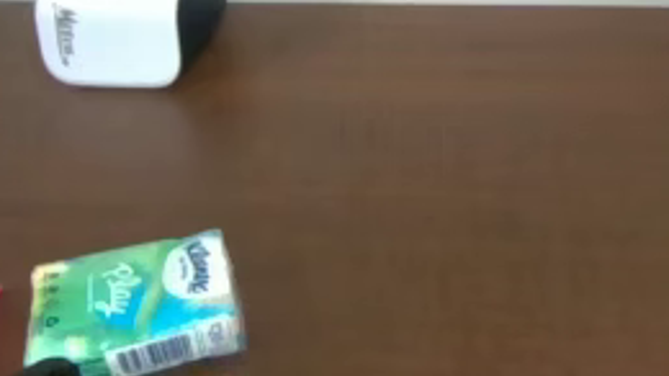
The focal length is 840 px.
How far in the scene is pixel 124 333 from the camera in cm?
33.4

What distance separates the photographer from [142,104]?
53.1cm

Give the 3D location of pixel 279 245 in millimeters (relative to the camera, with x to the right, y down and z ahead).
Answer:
(-24, 26, 403)

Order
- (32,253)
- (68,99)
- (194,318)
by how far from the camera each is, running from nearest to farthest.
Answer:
1. (194,318)
2. (32,253)
3. (68,99)

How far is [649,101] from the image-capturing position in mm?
474

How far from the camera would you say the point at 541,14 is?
1.935 feet

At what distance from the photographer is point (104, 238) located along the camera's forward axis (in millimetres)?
423

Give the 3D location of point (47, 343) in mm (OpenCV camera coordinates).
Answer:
(-102, 55, 335)

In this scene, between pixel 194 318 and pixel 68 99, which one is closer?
pixel 194 318

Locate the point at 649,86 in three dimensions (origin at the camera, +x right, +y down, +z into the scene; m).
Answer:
(0.194, -0.062, 0.488)

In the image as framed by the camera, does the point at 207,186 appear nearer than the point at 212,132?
Yes

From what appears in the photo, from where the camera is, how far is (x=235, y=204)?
432 mm

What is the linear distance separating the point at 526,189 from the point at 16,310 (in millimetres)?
235

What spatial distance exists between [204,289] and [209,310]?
1.0cm

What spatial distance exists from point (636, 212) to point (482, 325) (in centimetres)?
10.6

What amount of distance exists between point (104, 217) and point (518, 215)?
0.202 m

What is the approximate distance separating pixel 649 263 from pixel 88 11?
0.359 meters

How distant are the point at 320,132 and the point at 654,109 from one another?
0.195 metres

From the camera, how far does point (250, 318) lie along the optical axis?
36.4cm

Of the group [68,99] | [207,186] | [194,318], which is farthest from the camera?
[68,99]

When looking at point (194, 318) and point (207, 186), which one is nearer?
point (194, 318)

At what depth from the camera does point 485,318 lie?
0.346 metres

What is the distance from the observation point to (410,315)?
35.2 cm
